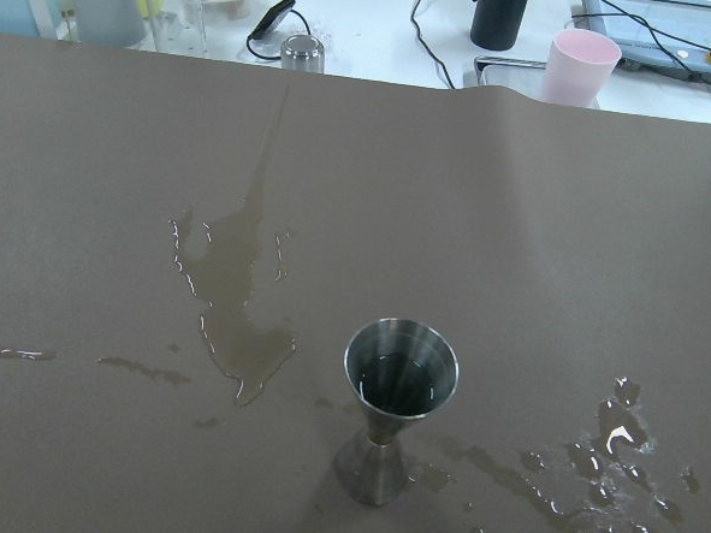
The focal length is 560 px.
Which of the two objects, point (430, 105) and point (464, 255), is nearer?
point (464, 255)

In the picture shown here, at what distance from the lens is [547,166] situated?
509 millimetres

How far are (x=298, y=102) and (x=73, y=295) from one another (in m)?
0.280

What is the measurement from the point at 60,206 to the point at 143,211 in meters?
0.064

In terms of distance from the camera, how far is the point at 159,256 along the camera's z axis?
1.343 ft

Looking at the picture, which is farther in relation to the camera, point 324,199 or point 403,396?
point 324,199

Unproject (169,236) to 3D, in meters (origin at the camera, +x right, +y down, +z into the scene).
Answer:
(-0.141, -0.023, 0.423)

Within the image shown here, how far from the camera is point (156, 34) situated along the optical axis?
0.627 metres

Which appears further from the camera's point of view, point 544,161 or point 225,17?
point 225,17

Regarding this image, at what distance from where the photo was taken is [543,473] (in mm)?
325

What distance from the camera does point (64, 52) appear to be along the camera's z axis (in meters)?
0.576

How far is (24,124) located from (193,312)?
27.0 cm

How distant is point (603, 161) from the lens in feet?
1.704

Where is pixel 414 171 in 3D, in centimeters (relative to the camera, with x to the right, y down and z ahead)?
(5.2, -8.4, 49.2)

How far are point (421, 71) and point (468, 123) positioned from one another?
0.292 metres

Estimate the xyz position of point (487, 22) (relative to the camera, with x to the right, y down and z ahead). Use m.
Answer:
(0.195, -0.361, 0.826)

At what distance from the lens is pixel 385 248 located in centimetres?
43.0

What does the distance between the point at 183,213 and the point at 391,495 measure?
26.3cm

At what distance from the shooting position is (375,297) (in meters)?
0.399

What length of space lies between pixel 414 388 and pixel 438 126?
345mm

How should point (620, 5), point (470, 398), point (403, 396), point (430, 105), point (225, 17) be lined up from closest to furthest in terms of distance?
point (403, 396), point (470, 398), point (430, 105), point (225, 17), point (620, 5)

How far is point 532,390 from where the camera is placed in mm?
359

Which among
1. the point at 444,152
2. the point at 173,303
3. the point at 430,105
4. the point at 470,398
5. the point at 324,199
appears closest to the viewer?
the point at 470,398
